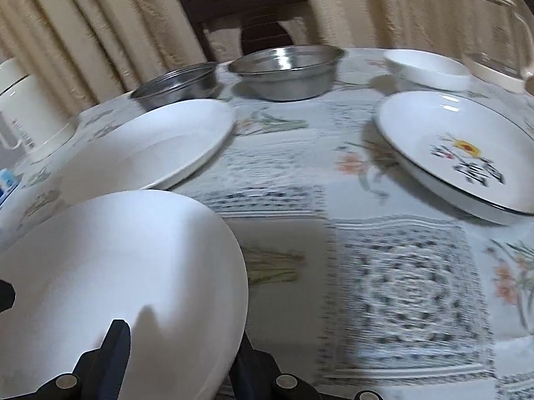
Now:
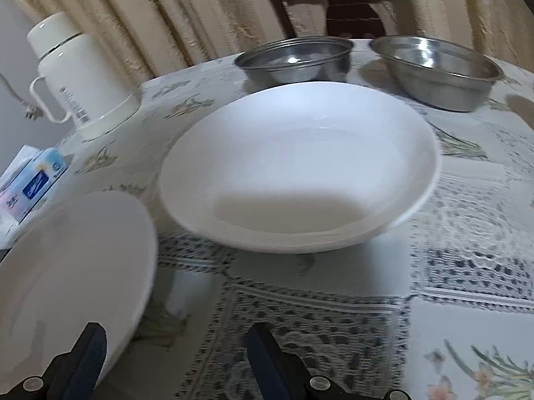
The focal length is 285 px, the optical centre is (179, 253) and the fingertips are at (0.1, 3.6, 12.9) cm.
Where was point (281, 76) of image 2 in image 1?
[155, 102]
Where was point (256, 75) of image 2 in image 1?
[140, 105]
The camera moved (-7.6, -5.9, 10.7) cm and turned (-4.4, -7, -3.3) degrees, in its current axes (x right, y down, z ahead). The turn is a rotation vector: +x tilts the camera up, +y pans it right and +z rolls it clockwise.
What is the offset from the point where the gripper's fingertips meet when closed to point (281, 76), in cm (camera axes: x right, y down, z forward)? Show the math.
Same point in image 1: (155, 102)
Lens distortion: too large to triangulate
Estimated depth ≈ 22.1 cm
Right of the camera ≈ 9.8 cm
Down from the camera ≈ -16.9 cm
Offset = (right, down, depth) - fingertips = (9.8, -16.9, 22.1) - (0.1, 3.6, 12.9) = (9.7, -20.5, 9.2) cm
Would closing now pinch that exact spot? no
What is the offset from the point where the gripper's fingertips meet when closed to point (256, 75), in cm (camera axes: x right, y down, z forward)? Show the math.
Same point in image 1: (140, 105)
Lens distortion: too large to triangulate
Estimated depth ≈ 24.0 cm
Right of the camera ≈ 7.8 cm
Down from the camera ≈ -18.0 cm
Offset = (right, down, depth) - fingertips = (7.8, -18.0, 24.0) - (0.1, 3.6, 12.9) = (7.7, -21.6, 11.1) cm
Would closing now pinch that exact spot? no
